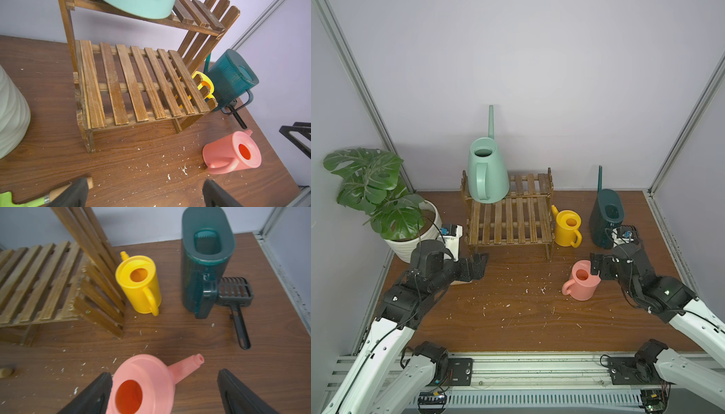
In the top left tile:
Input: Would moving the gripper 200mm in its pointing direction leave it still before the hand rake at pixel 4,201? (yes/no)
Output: No.
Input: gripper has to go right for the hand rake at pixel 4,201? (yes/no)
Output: No.
